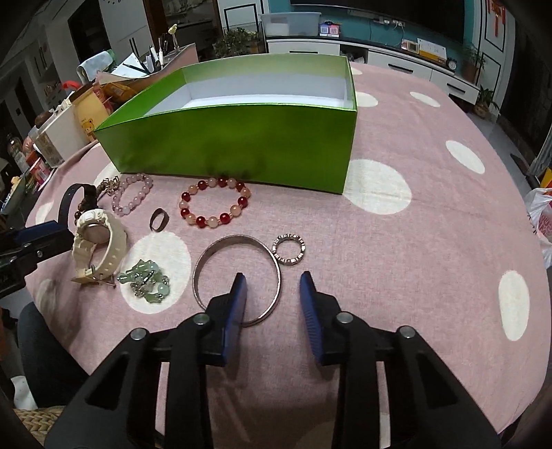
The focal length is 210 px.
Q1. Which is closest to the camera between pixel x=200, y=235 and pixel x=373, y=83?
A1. pixel x=200, y=235

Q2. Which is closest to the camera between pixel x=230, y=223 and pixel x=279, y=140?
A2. pixel x=279, y=140

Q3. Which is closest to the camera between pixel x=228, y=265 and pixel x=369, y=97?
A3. pixel x=228, y=265

